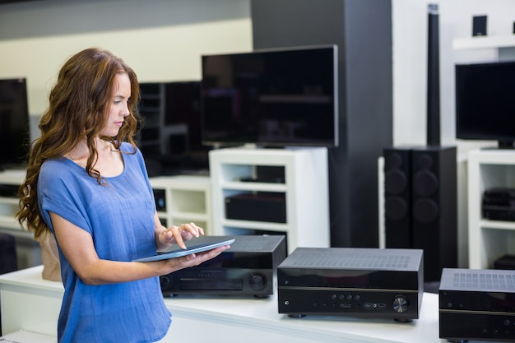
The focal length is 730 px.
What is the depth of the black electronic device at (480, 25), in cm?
383.2
